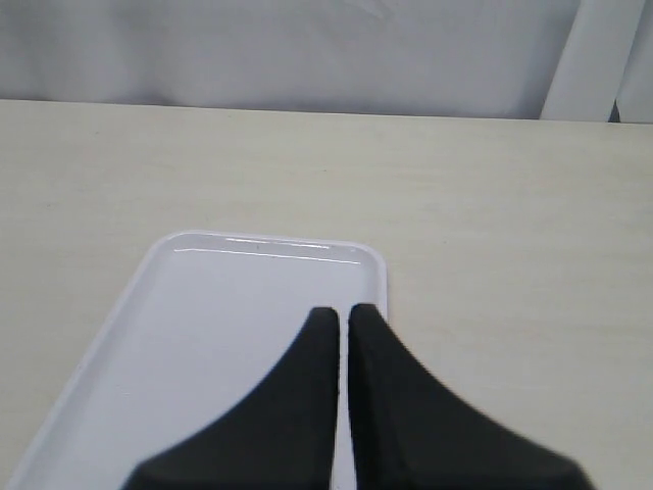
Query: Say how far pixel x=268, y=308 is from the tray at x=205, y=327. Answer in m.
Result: About 0.045 m.
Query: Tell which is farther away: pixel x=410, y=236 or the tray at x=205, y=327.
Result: Pixel x=410, y=236.
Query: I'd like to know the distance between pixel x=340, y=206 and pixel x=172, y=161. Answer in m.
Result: About 0.200 m.
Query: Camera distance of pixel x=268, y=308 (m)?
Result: About 0.362 m.
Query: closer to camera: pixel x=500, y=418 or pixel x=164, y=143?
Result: Pixel x=500, y=418.
